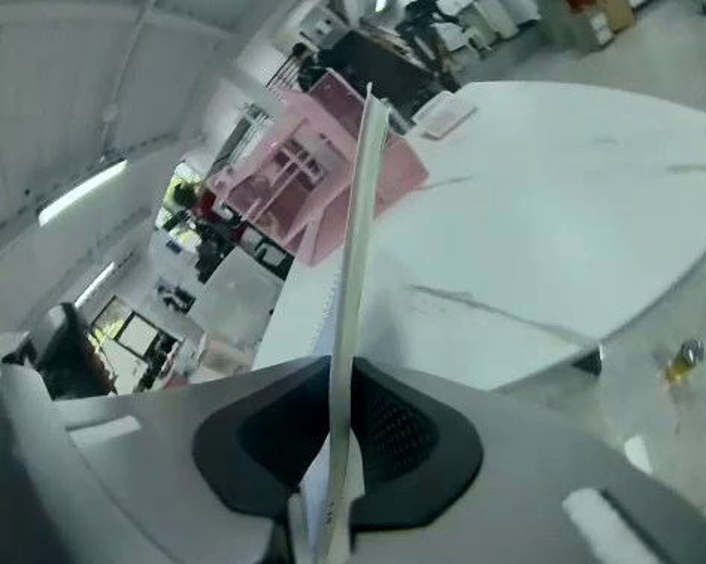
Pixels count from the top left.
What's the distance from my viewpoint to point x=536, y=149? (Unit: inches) Approx. 7.8in
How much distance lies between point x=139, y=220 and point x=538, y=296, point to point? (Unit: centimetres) Approx. 547.7cm
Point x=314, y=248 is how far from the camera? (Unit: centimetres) Approx. 52.2cm
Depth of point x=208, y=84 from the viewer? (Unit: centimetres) Approx. 207.9cm
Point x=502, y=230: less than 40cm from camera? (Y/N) Y
